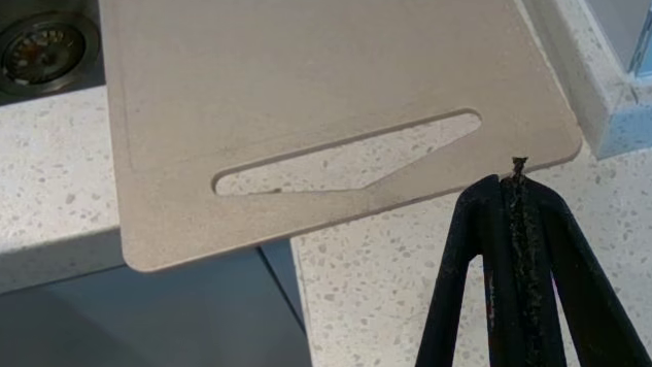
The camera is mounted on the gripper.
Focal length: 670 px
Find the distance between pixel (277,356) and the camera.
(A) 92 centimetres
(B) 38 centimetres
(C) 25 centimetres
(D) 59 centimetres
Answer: (D)
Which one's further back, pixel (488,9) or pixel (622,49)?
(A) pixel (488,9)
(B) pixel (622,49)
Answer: (A)
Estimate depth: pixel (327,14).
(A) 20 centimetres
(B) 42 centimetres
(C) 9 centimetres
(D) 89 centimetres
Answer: (B)
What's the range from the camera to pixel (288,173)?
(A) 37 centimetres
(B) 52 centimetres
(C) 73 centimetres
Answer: (A)
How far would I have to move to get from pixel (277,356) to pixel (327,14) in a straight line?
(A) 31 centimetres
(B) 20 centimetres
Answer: (A)
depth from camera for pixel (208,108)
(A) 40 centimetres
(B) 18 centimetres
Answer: (A)
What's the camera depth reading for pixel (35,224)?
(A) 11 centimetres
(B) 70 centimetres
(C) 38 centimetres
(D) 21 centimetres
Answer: (C)
